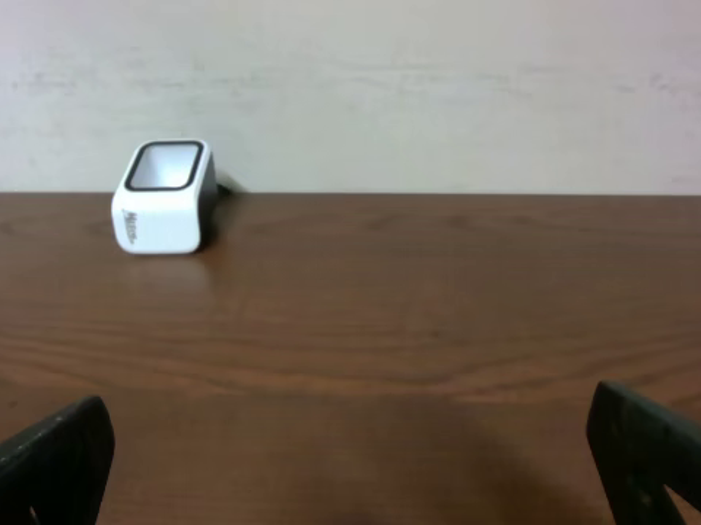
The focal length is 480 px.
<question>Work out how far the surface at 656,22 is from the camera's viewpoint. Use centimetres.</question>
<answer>~49.4 cm.</answer>
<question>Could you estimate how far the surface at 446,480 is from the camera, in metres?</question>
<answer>~0.266 m.</answer>
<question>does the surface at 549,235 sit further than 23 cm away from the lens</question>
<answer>Yes.</answer>
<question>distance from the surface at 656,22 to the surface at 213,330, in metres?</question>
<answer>~0.538 m.</answer>
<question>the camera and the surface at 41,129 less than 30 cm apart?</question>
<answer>No.</answer>
